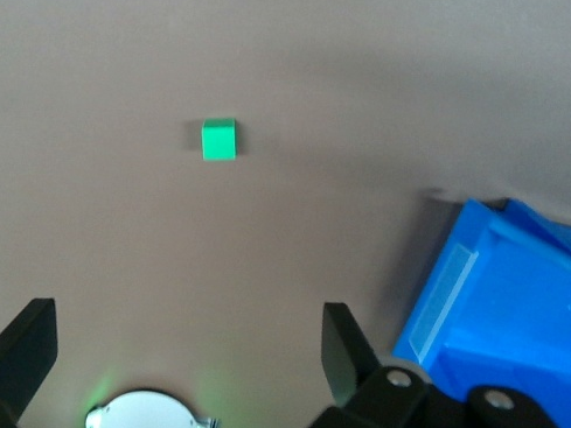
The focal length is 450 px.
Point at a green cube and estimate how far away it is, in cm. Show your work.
Location: (218, 132)
Edges: (202, 139), (235, 139)
Apparent size = 235 - 202 = 33 px
True size ~ 3.6 cm
Depth = focal length * true size / apparent size = 450 * 3.6 / 33 = 49.1 cm
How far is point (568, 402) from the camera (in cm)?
56.0
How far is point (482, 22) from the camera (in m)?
0.461
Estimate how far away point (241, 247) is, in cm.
56.9
